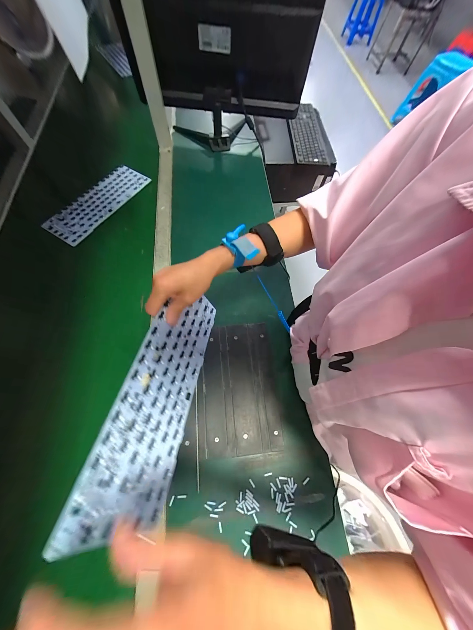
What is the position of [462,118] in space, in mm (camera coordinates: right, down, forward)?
(161, -140, 148)

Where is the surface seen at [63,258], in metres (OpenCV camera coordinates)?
(-0.471, -0.152, 0.564)

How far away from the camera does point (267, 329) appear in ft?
1.533

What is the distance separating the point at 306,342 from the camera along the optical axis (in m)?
0.360

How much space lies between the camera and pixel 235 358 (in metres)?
0.439

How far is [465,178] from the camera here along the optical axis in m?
0.143

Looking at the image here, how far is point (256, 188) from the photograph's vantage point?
821 millimetres

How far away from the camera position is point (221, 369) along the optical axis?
432 mm

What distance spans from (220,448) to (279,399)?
14.0cm

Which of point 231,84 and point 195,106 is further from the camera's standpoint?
point 195,106

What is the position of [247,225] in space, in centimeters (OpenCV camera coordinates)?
(5.3, -42.1, 98.0)

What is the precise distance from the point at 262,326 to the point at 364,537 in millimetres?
760

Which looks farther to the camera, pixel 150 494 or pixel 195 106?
pixel 195 106

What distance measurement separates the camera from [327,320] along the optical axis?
231mm

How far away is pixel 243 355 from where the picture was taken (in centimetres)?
44.1

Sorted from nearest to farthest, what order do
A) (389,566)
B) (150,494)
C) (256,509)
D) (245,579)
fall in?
1. (245,579)
2. (389,566)
3. (150,494)
4. (256,509)

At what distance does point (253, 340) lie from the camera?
0.454 metres

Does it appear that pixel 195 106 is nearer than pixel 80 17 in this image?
No

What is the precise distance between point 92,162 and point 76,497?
131.7 centimetres

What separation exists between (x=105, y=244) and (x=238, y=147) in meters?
0.567

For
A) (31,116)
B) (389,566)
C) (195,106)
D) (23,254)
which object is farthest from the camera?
(31,116)

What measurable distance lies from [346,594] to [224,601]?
10.0cm

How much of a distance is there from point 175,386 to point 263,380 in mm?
196
